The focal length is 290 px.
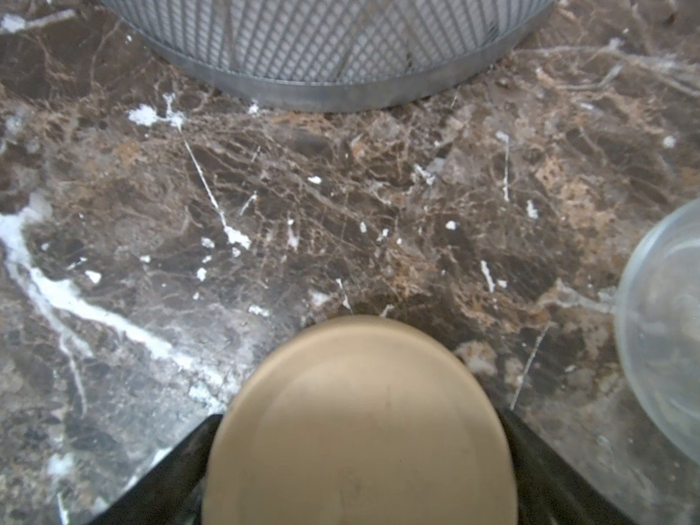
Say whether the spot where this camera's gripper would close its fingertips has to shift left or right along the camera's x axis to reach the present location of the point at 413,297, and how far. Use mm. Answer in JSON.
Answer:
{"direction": "right", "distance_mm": 18}

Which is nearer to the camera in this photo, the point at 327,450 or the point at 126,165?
the point at 327,450

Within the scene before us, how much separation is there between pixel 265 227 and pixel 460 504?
0.10 m

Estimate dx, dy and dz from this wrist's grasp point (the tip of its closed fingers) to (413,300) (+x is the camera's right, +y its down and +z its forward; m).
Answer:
(0.018, -0.038, 0.006)

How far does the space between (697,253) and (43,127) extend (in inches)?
9.31

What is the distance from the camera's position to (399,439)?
0.246ft

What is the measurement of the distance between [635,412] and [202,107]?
18.3 centimetres

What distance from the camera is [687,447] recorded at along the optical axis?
0.09 meters

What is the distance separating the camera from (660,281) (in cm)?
9.8

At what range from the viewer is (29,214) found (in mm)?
111

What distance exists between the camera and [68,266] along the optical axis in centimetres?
10.8

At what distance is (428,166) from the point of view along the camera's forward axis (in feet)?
0.35

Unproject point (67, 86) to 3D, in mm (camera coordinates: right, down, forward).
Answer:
(-106, -62, 114)

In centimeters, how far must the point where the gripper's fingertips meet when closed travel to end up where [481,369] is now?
4.4

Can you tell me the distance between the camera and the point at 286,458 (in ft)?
0.25

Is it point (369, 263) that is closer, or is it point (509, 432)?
point (509, 432)

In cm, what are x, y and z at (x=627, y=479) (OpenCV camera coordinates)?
(9.2, 6.7, 9.4)

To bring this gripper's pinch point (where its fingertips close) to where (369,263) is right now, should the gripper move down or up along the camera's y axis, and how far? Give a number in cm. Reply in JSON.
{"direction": "up", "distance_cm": 5.0}

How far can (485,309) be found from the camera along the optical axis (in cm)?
10.0

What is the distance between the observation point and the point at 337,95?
0.10m

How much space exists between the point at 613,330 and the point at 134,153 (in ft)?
0.59

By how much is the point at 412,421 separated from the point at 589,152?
0.11 metres

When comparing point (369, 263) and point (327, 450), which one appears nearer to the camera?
point (327, 450)

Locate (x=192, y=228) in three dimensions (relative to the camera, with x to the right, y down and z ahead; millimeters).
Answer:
(-56, -12, 108)
